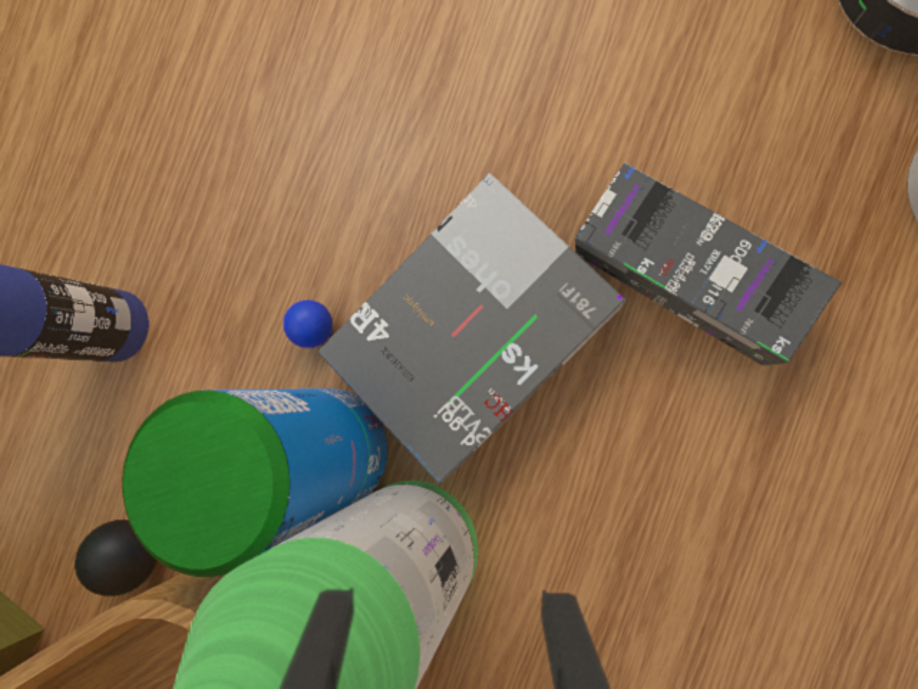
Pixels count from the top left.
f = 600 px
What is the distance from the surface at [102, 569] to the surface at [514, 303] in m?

0.250 metres

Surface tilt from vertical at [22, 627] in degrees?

0 deg

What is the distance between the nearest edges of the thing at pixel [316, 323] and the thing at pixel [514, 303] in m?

0.010 metres

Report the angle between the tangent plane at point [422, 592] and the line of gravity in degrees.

0 deg

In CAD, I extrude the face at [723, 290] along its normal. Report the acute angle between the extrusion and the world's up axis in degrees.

0 deg

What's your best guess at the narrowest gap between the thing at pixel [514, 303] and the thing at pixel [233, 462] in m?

0.007 metres

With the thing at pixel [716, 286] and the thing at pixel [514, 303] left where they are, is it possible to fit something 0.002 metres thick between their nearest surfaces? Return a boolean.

true

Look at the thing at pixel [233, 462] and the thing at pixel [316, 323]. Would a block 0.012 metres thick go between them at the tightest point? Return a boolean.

true

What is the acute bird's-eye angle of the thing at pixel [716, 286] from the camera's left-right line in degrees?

33 deg

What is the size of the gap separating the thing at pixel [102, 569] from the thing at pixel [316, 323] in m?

0.132 metres

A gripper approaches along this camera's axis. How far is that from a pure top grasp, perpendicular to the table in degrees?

11 deg

